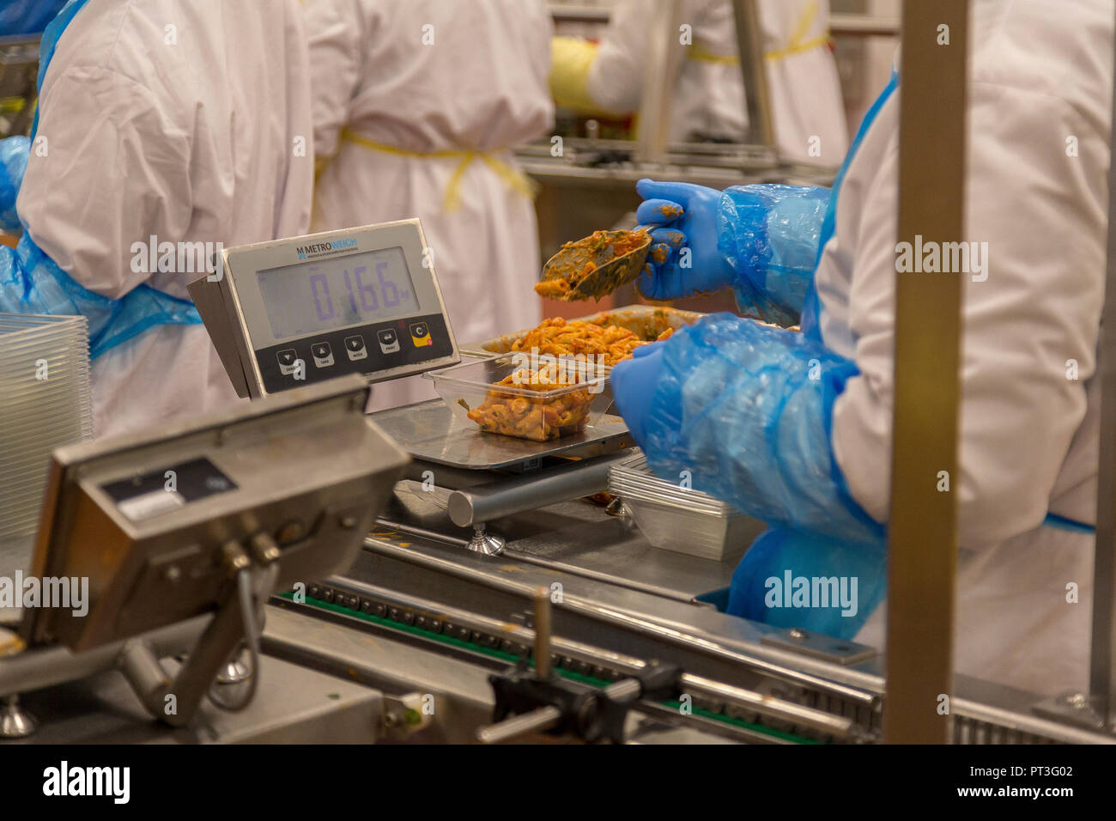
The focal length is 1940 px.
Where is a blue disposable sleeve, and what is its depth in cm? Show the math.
Location: (755, 423)
Opposite edges: (674, 334), (862, 542)
Size in the image = √((862 - 674)² + (542 - 334)²) = 280 px
Real size ≈ 25.4 cm
Depth = focal length × real size / size in the image = 1940 × 25.4 / 280 = 176.0 cm
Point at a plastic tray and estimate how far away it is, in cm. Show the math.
Location: (616, 316)
Opposite edges: (460, 348), (703, 314)
Size in the image = √((703 - 460)² + (348 - 314)²) = 245 px
Real size ≈ 31.1 cm
Depth = focal length × real size / size in the image = 1940 × 31.1 / 245 = 246.3 cm
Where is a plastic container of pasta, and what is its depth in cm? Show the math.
Location: (524, 397)
Opposite edges: (434, 387), (610, 404)
Size in the image = √((610 - 434)² + (404 - 387)²) = 177 px
Real size ≈ 19.1 cm
Depth = focal length × real size / size in the image = 1940 × 19.1 / 177 = 209.3 cm
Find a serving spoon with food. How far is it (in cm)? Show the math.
Location: (595, 264)
Opposite edges: (535, 289), (650, 241)
Size in the image = √((650 - 535)² + (289 - 241)²) = 125 px
Real size ≈ 14.0 cm
Depth = focal length × real size / size in the image = 1940 × 14.0 / 125 = 217.3 cm
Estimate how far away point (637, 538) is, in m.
2.04
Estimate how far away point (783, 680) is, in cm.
170.5
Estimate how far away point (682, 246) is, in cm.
230.9
